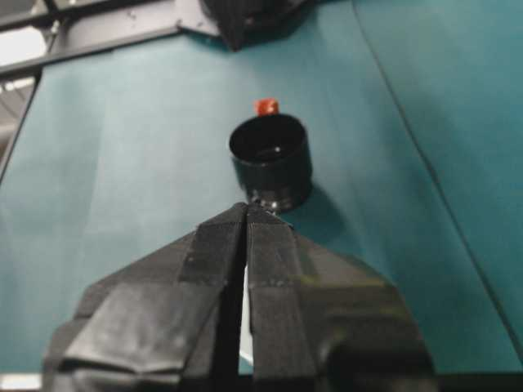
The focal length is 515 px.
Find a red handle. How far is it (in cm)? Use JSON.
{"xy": [266, 105], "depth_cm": 51.7}
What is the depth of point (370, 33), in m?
0.677
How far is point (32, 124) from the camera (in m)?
0.679
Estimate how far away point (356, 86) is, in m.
0.597
